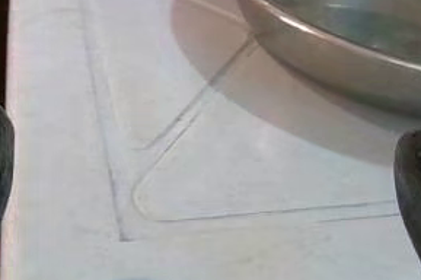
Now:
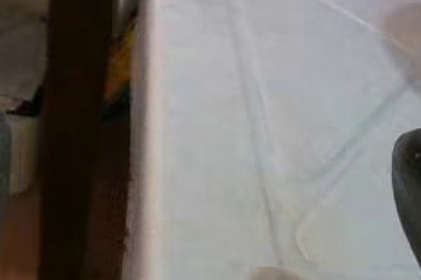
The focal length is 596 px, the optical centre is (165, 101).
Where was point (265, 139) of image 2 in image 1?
[111, 121]
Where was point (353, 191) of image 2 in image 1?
[187, 151]
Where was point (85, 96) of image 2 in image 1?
hidden
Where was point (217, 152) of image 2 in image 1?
[68, 140]
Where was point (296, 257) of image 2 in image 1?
[133, 213]
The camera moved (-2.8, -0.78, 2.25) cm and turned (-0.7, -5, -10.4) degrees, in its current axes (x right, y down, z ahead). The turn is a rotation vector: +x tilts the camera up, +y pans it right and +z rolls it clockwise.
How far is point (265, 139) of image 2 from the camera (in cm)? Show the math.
Match in image 1: (111, 121)
Lens distortion: small
With the camera's turn undone = (111, 121) rotated by (0.7, 5, 10.4) degrees = (161, 108)
Parallax in x = 161 − 265 = -104 px
Pixels from centre = 161 − 165 = -4 px
Depth = (focal length × move right − pixels from centre × move ahead) ÷ parallax = (596 × (-2.8) − (-4) × 2.25) ÷ (-104) = (-1668.8 − (-9)) ÷ (-104) = -1659.8 ÷ (-104) = 16.0 cm
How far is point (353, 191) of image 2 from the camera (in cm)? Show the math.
Match in image 1: (187, 151)
Lens distortion: small
With the camera's turn undone = (187, 151) rotated by (0.7, 5, 10.4) degrees = (230, 152)
Parallax in x = 230 − 353 = -123 px
Pixels from centre = 230 − 165 = 65 px
Depth = (focal length × move right − pixels from centre × move ahead) ÷ parallax = (596 × (-2.8) − 65 × 2.25) ÷ (-123) = (-1668.8 − 146.25) ÷ (-123) = -1815.05 ÷ (-123) = 14.8 cm
